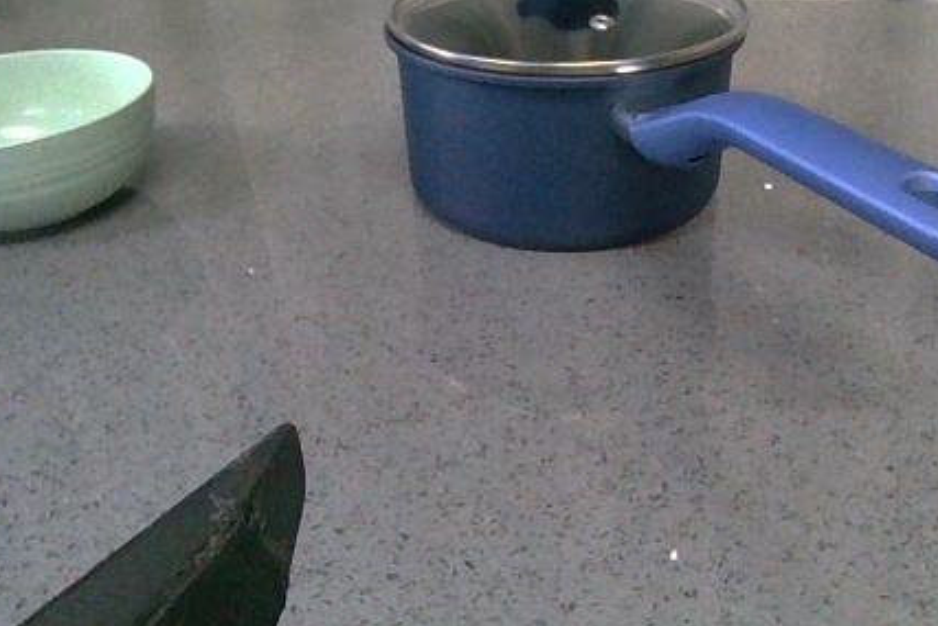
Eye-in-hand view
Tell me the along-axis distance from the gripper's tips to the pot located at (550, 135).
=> Roughly 26.1cm.
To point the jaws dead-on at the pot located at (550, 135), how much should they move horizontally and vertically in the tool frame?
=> It's 1.8cm left and 6.9cm down in the gripper's frame.
